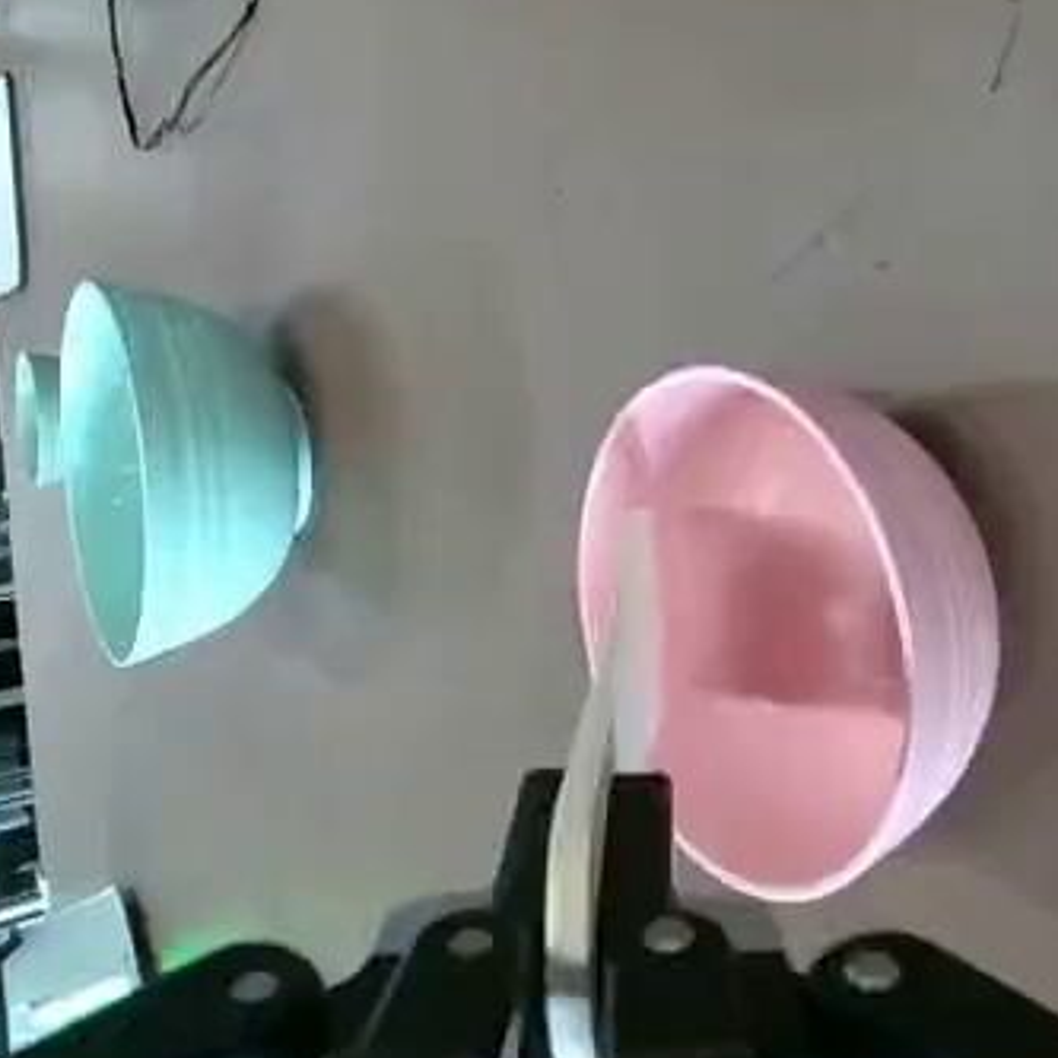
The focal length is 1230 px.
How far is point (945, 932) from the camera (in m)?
0.305
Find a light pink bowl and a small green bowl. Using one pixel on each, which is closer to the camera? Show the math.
Light pink bowl: at (821, 563), depth ≈ 31.6 cm
Small green bowl: at (185, 443), depth ≈ 56.4 cm
Depths: 31.6 < 56.4
Answer: light pink bowl
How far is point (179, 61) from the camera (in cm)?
80.3
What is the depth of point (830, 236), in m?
0.320
